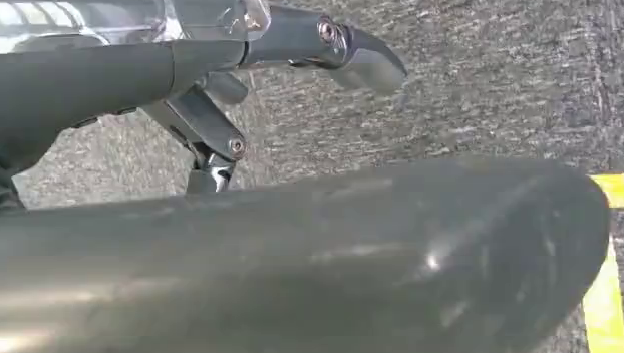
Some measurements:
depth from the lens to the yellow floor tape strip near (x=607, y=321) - 392 millimetres
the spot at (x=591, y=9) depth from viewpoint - 343 millimetres
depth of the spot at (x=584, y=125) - 365 millimetres
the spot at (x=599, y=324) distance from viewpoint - 396 millimetres
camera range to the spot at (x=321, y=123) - 477 millimetres
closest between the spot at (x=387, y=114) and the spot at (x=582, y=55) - The spot at (x=582, y=55)
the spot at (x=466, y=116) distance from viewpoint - 406 millimetres
